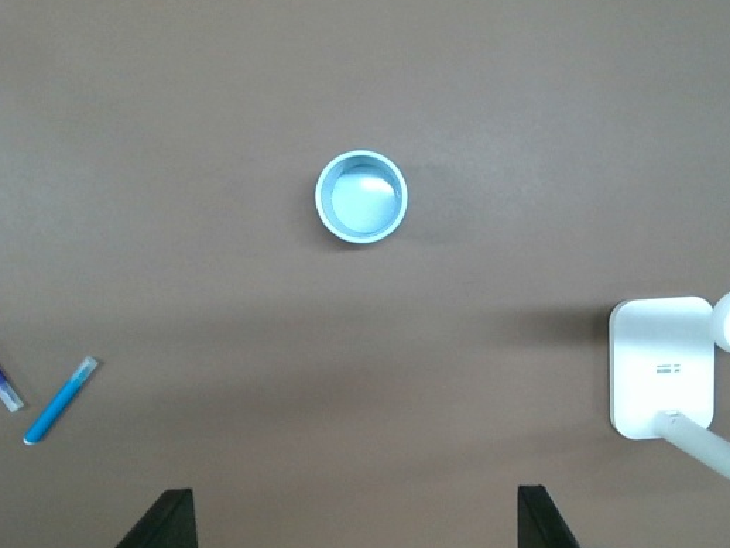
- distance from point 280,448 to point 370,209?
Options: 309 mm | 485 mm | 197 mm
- 309 mm
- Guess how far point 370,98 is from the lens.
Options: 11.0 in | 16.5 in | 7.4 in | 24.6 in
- 24.6 in
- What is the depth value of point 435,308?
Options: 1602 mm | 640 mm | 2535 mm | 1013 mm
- 640 mm
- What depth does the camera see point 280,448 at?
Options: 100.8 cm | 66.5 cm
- 66.5 cm
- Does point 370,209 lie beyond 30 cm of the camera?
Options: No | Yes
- Yes
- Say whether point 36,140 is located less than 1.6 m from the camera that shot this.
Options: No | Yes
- Yes
